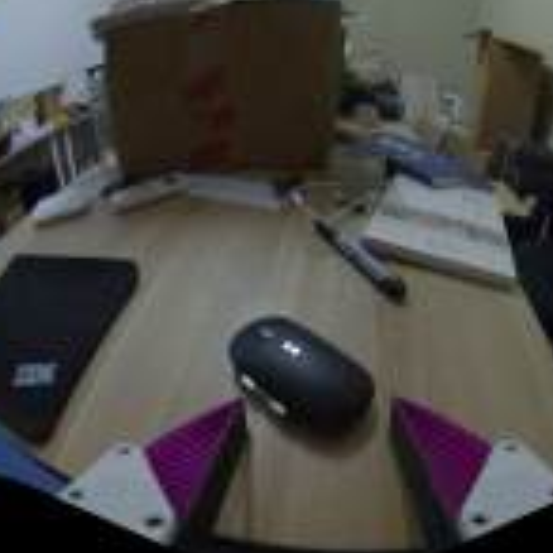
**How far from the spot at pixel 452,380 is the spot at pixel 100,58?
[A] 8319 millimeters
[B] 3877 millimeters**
[B]

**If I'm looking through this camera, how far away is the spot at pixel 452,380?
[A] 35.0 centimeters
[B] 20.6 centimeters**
[B]

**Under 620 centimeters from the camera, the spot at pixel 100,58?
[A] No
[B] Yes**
[B]

